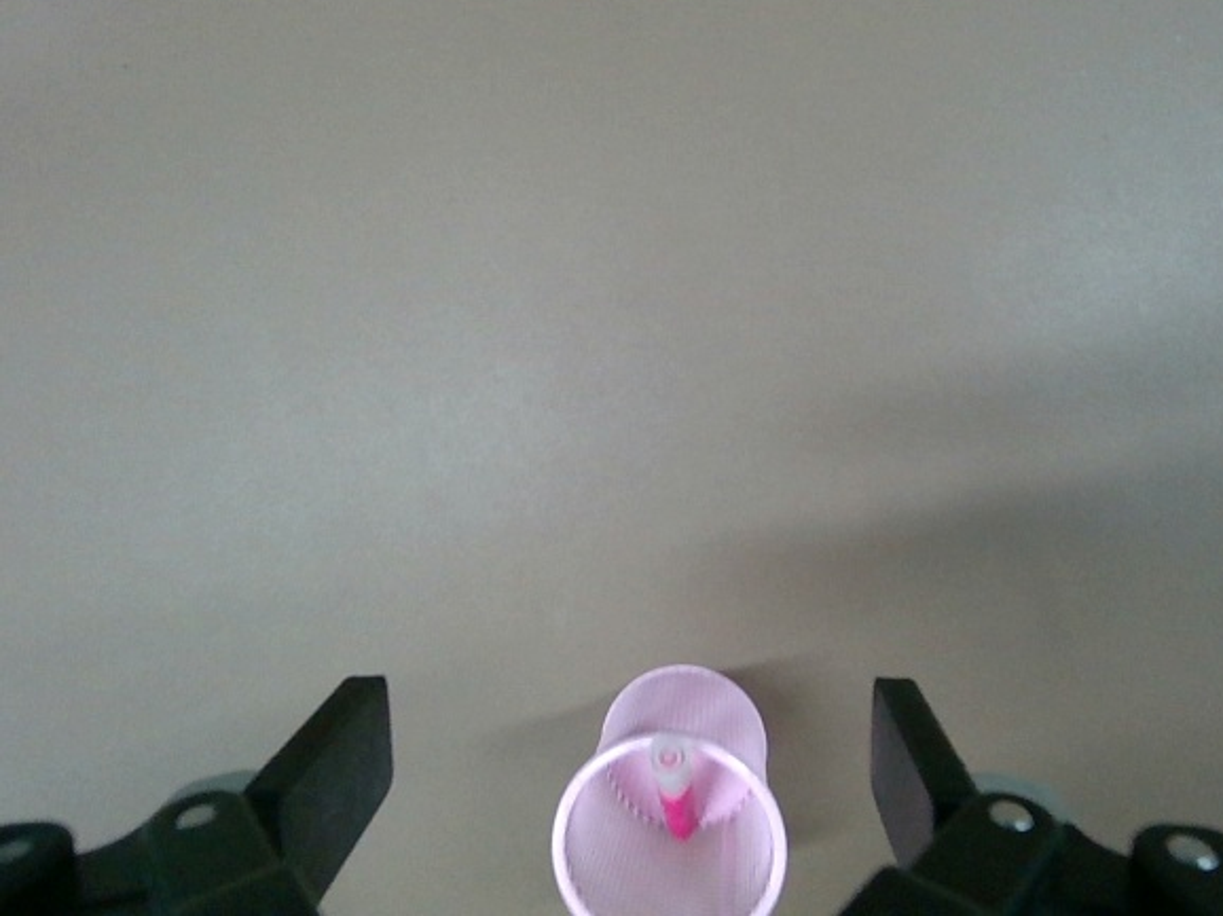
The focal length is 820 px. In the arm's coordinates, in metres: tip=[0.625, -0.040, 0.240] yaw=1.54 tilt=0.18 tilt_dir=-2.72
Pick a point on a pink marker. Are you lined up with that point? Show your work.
Pink marker: at (669, 758)
Where the gripper would land: (703, 578)
Gap right in the image ≈ -0.009 m
Gap up in the image ≈ -0.057 m
Image right, in the arm's axes = (cos(yaw), sin(yaw)) = (cos(1.54), sin(1.54)) = (0.031, 1.000)
Image up, in the arm's axes = (-sin(yaw), cos(yaw)) = (-1.000, 0.031)
Move = gap right × image right + gap up × image up = -0.009 × (0.031, 1.000) + (-0.057) × (-1.000, 0.031) = (0.057, -0.011) m
New position = tip + move = (0.625, -0.040) + (0.057, -0.011) = (0.682, -0.051) m
Distance to move = √(0.057² + (-0.011)²) = 0.058 m
Lined up (within 0.02 m)? 0.058 ≥ 0.02, so no
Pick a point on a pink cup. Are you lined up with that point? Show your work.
Pink cup: at (627, 851)
Where the gripper would land: (703, 578)
Gap right in the image ≈ -0.036 m
Gap up in the image ≈ -0.122 m
Image right, in the arm's axes = (cos(yaw), sin(yaw)) = (cos(1.54), sin(1.54)) = (0.031, 1.000)
Image up, in the arm's axes = (-sin(yaw), cos(yaw)) = (-1.000, 0.031)
Move = gap right × image right + gap up × image up = -0.036 × (0.031, 1.000) + (-0.122) × (-1.000, 0.031) = (0.121, -0.040) m
New position = tip + move = (0.625, -0.040) + (0.121, -0.040) = (0.746, -0.080) m
Distance to move = √(0.121² + (-0.040)²) = 0.127 m
Lined up (within 0.02 m)? 0.127 ≥ 0.02, so no
